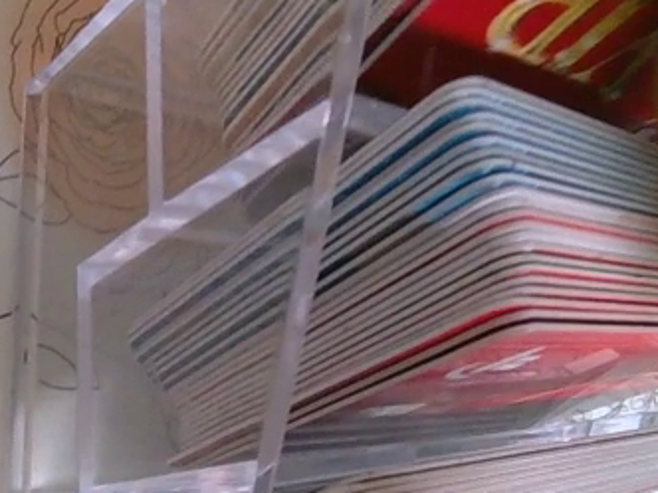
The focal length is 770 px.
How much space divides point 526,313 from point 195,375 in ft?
0.114

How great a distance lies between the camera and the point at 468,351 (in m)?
0.072

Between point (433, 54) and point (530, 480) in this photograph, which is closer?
point (433, 54)

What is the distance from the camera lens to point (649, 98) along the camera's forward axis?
0.311 ft

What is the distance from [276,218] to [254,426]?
0.82 inches

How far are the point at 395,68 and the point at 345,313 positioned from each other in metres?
0.023

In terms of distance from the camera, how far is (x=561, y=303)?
73 millimetres

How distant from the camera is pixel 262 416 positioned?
2.95 inches

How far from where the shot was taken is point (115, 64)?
0.112 meters

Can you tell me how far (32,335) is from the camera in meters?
0.105

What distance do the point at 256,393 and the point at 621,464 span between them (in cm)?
7.5

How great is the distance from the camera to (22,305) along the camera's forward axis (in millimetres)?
104

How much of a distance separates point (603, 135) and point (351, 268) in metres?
0.029

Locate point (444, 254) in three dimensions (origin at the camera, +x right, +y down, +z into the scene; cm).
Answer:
(1.0, 0.1, 7.1)

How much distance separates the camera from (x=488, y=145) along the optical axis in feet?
0.227

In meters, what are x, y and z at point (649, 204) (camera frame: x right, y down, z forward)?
(0.033, -0.004, 0.087)

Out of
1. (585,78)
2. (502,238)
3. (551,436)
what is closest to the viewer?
(502,238)

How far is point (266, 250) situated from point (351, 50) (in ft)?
0.066

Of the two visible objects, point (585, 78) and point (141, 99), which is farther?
point (141, 99)

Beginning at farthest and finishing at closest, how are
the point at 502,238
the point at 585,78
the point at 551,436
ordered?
the point at 551,436, the point at 585,78, the point at 502,238

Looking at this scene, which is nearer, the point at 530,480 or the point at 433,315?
the point at 433,315

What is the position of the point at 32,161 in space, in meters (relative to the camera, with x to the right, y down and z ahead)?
(-0.042, -0.012, 0.106)

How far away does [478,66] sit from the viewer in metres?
0.081
